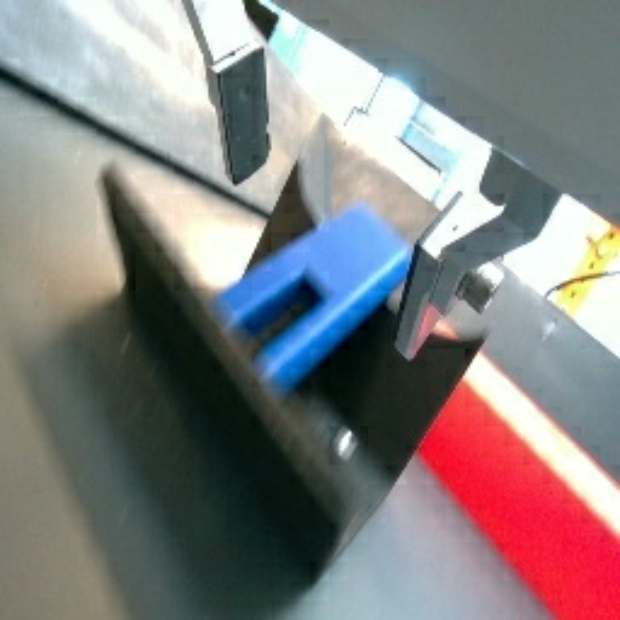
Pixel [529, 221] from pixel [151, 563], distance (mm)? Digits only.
110

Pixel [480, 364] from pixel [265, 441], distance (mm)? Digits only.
268

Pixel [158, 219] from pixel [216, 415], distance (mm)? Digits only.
153

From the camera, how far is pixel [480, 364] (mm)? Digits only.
317

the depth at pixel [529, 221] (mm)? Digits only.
91

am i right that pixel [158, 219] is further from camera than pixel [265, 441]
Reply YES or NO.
YES.

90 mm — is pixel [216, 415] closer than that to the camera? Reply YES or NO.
NO.

